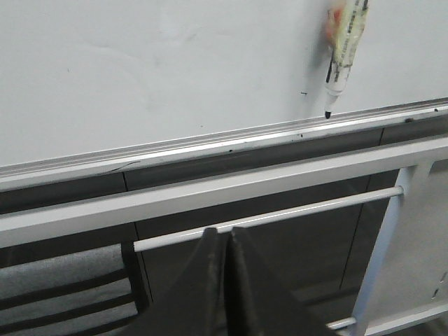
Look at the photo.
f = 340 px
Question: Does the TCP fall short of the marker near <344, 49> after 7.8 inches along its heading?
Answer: no

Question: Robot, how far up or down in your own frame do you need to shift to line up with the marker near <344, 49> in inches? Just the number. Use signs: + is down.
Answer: -2.2

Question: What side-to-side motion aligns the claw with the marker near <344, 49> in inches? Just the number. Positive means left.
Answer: -3.3

